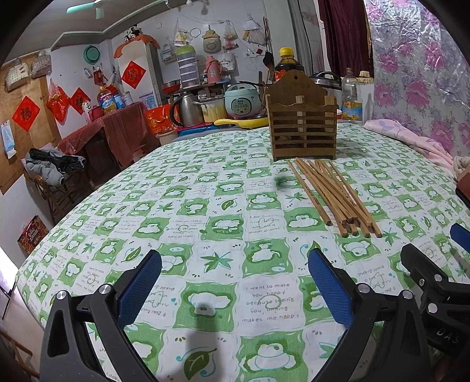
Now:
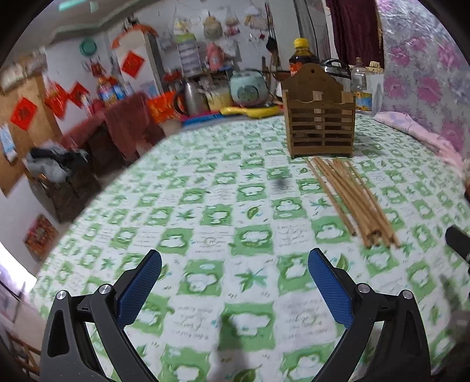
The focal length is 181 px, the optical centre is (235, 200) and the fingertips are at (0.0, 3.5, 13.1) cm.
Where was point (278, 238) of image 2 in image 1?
[249, 226]
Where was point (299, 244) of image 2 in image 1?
[269, 232]
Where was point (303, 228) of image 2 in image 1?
[275, 218]
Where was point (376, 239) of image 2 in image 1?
[353, 228]
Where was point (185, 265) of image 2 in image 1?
[157, 248]
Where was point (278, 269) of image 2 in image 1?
[245, 253]
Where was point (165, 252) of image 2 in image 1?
[141, 237]
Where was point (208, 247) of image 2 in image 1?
[180, 233]
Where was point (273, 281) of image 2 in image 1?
[238, 263]
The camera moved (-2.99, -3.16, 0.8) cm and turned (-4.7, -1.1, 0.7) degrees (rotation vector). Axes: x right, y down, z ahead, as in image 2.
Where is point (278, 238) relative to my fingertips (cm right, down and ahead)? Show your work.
In image 1: (249, 226)
Lens distortion: small
Without the rotation = (249, 226) rotated by (4.7, 1.1, -0.7) degrees = (253, 211)
Parallax in y = 211 - 238 = -27 px
Pixels from centre = 211 - 200 = 11 px
Depth = (focal length * move down - pixels from centre * move ahead) / parallax = (181 * (-3.16) - 11 * 0.8) / (-27) = (-571.96 - 8.8) / (-27) = -580.76 / (-27) = 21.5 cm
Right of the camera = (x - centre x) * depth / focal length = (278 - 235) * 21.5 / 181 = 5.1 cm
Down from the camera = (y - centre y) * depth / focal length = (238 - 200) * 21.5 / 181 = 4.5 cm
Offset = (right, down, depth) - fingertips = (5.1, 4.5, 21.5) - (0.0, 3.5, 13.1) = (5.1, 1.0, 8.4) cm
Between the fingers? no
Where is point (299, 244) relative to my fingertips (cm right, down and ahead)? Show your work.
In image 1: (269, 232)
Lens distortion: too large to triangulate
Estimated depth ≈ 19.6 cm
Right of the camera ≈ 7.3 cm
Down from the camera ≈ 5.1 cm
Offset = (right, down, depth) - fingertips = (7.3, 5.1, 19.6) - (0.0, 3.5, 13.1) = (7.3, 1.6, 6.5) cm
Between the fingers? no
